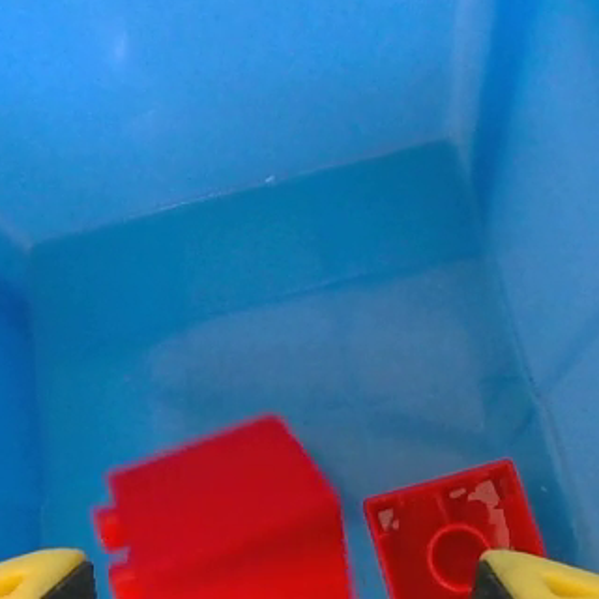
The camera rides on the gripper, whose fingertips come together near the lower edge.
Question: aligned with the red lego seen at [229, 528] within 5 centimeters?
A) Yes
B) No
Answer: A) Yes

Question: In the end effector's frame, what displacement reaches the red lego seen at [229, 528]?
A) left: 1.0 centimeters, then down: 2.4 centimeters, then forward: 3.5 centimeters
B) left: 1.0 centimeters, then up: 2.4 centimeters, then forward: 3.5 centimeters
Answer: A) left: 1.0 centimeters, then down: 2.4 centimeters, then forward: 3.5 centimeters

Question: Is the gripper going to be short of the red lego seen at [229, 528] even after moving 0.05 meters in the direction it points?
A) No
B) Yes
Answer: A) No

